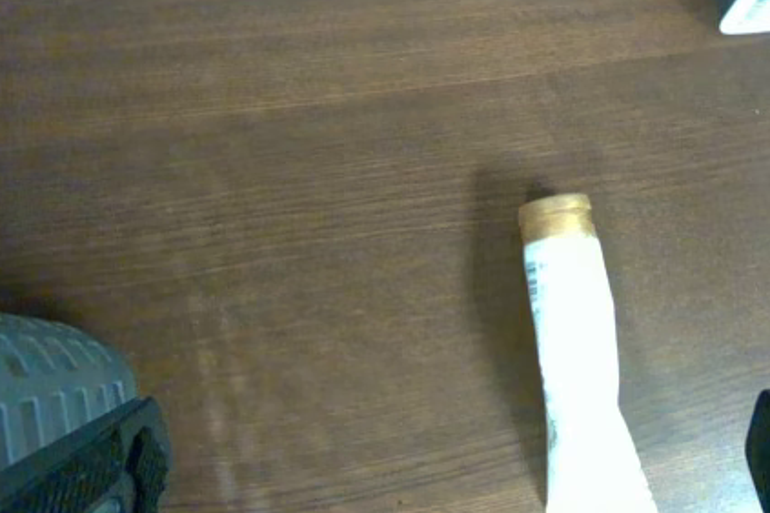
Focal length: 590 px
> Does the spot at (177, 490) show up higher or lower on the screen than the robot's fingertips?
Lower
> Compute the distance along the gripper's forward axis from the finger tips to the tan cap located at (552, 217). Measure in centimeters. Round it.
27 cm
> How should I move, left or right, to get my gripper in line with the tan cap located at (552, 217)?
Right
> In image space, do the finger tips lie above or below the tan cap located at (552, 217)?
Below
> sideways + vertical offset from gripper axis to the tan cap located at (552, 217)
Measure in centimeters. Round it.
Right 6 cm, down 10 cm
